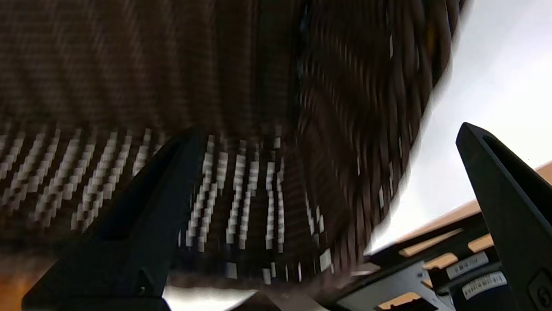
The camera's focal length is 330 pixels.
I'd like the distance from the camera to the point at <56, 47>. Measure in centimeters. Reply in plain English. Estimated at 21.3 cm.
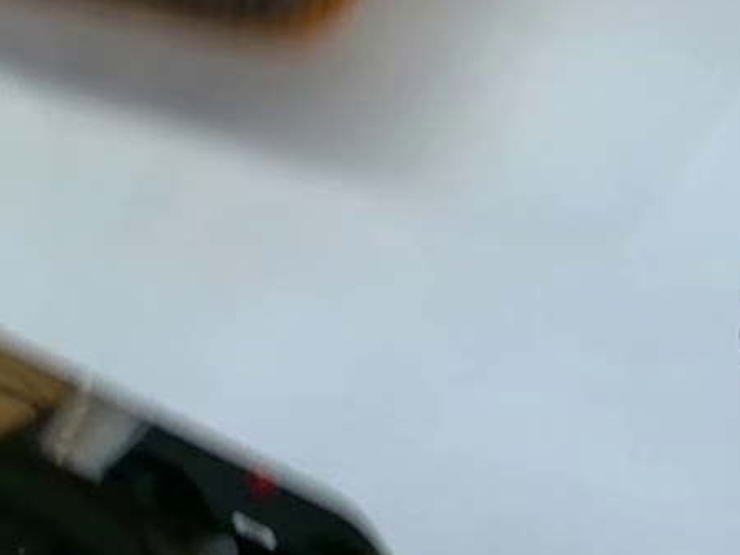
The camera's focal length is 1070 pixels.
I'd like the distance from the camera to the point at <714, 194>. Measure in centimeters. Reply in plain English. Estimated at 43.9 cm.
